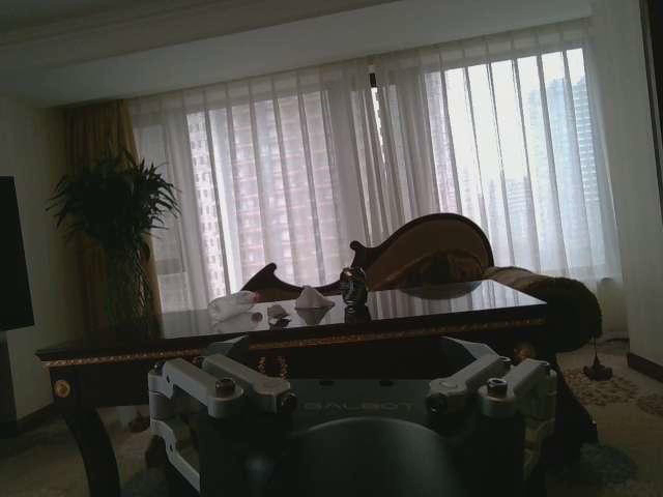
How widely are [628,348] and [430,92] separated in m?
2.258

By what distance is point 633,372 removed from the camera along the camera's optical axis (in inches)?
91.68

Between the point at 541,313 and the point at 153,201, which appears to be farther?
the point at 153,201

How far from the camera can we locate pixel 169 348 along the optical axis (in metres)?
0.894

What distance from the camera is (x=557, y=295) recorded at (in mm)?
1540

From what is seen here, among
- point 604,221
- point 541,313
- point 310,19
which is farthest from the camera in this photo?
point 604,221

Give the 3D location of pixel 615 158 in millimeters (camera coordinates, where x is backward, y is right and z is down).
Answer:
(-2343, 1684, -540)

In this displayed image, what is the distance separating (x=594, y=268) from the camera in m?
2.896

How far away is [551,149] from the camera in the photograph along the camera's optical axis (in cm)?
290.3

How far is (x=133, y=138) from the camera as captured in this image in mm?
3210

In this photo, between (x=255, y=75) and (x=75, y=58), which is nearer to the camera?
(x=75, y=58)

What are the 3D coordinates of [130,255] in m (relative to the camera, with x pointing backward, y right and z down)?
(-2.578, -1.263, 0.026)

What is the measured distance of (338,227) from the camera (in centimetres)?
311.4

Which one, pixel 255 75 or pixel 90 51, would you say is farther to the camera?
pixel 255 75

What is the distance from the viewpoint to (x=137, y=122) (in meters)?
3.283

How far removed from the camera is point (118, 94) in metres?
3.035

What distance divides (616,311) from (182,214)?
3.355 meters

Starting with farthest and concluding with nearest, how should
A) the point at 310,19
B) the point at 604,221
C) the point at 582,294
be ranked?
1. the point at 604,221
2. the point at 310,19
3. the point at 582,294

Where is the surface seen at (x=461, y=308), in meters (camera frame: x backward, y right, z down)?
(-0.843, 0.280, 0.119)

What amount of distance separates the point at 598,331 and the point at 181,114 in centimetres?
311.7

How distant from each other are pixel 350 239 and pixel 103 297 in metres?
1.984

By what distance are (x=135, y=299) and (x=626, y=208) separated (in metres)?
3.055

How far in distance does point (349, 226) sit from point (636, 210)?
5.823 feet
